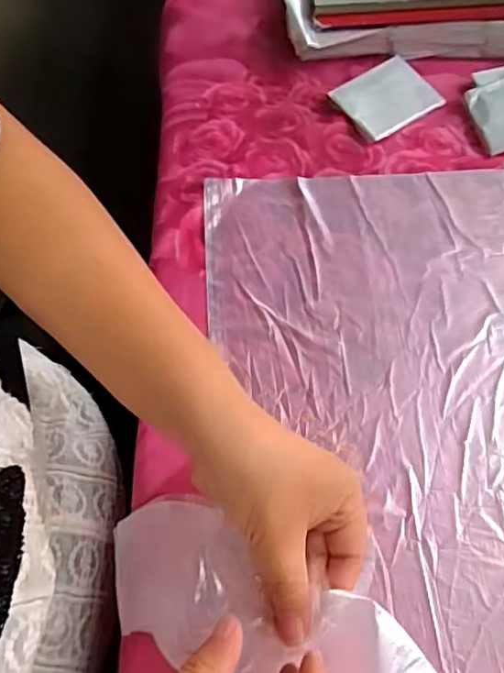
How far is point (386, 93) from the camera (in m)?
0.503
